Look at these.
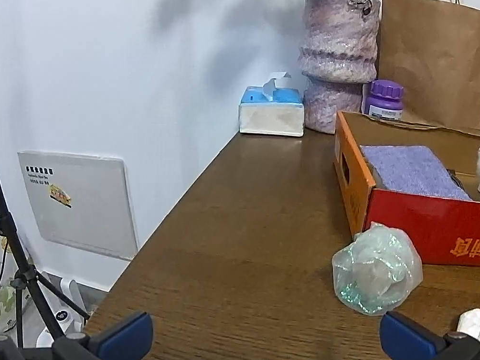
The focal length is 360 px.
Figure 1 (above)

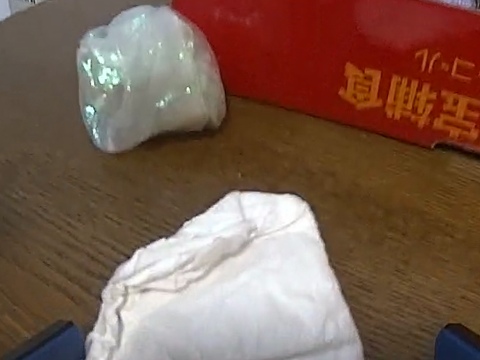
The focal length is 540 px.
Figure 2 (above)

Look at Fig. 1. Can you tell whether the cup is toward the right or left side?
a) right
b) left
a) right
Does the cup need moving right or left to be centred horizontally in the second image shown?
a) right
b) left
a) right
